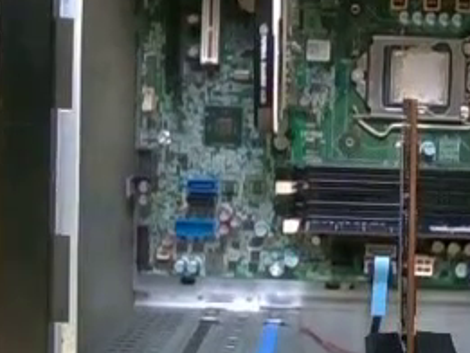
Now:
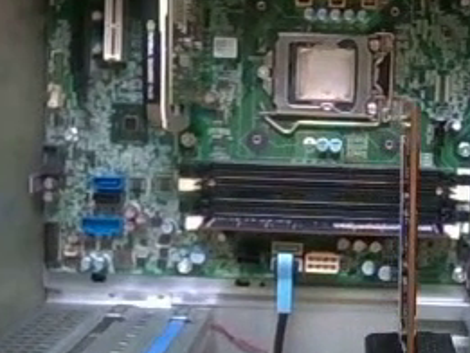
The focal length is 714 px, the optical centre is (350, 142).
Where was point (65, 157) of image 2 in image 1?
[158, 160]
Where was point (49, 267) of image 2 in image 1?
[140, 270]
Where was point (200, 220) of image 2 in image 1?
[297, 223]
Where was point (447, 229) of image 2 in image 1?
out of view
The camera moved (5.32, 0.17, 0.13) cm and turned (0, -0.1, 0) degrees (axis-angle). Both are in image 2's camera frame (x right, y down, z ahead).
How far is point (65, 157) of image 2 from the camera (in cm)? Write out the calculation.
In image 1: (158, 160)
Lens distortion: small
With the camera's turn undone = (158, 160) rotated by (0, 0.1, 0) degrees = (159, 160)
Parallax in x = 159 - 65 = 94 px
Pixels from centre = 159 - 350 = -191 px
Depth = (focal length × move right - pixels from centre × move ahead) / parallax = (714 × 5.32 - (-191) × 0.13) / 94 = (3798.48 - (-24.83)) / 94 = 3823.31 / 94 = 40.7 cm
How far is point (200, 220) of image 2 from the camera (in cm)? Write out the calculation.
In image 1: (297, 223)
Lens distortion: small
With the camera's turn undone = (297, 223) rotated by (0, 0.1, 0) degrees = (298, 223)
Parallax in x = 298 - 200 = 98 px
Pixels from centre = 298 - 350 = -52 px
Depth = (focal length × move right - pixels from centre × move ahead) / parallax = (714 × 5.32 - (-52) × 0.13) / 98 = (3798.48 - (-6.76)) / 98 = 3805.24 / 98 = 38.8 cm
